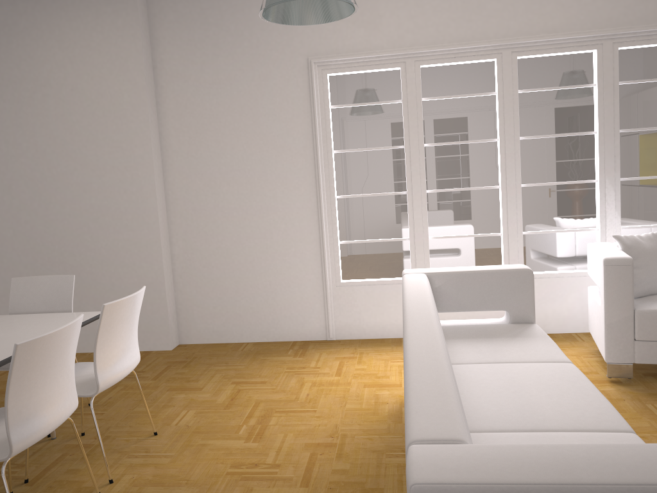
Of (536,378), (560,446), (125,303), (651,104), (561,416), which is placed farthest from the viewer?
(651,104)

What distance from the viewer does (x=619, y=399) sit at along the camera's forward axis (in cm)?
352

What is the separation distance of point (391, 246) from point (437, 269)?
1.48 metres

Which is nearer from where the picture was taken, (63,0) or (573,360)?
(573,360)

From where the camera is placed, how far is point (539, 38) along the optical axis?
467 cm

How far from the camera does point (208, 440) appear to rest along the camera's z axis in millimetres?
3332

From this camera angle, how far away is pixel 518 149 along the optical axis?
4829 mm

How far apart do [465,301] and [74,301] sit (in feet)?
12.0

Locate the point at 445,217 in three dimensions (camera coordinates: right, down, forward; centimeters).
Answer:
(103, -15, 501)

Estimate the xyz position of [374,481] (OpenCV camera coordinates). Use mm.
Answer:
(224, 1202, 2774)

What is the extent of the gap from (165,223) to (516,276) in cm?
319

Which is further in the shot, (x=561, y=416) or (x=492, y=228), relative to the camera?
(x=492, y=228)

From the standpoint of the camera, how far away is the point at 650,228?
481 cm

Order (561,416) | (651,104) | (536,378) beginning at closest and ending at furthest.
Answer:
1. (561,416)
2. (536,378)
3. (651,104)

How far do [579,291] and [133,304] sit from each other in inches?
145

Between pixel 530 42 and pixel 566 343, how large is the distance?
2.49 meters

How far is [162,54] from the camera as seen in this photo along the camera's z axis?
511cm

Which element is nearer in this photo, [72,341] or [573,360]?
[72,341]

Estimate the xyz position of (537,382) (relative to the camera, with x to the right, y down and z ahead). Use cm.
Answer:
(92, 65, 251)

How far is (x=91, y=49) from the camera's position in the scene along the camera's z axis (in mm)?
5003

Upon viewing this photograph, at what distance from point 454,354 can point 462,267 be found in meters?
0.81

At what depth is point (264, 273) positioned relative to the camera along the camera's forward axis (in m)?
5.22

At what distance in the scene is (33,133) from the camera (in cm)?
516
